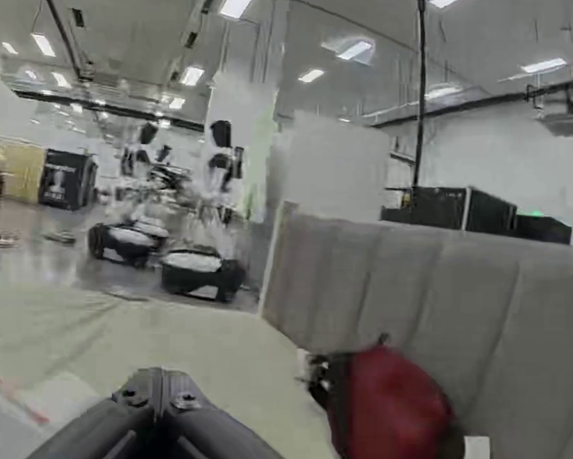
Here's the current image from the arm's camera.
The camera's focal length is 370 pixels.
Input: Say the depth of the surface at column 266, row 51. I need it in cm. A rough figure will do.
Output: 617 cm
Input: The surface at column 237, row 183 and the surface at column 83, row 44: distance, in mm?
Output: 6350 mm
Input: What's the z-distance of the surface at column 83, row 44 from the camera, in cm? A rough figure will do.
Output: 669 cm
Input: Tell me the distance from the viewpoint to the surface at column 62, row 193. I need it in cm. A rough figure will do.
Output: 634 cm
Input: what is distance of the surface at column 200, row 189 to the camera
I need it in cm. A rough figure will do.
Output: 301 cm
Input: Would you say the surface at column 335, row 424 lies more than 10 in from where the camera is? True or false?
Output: true
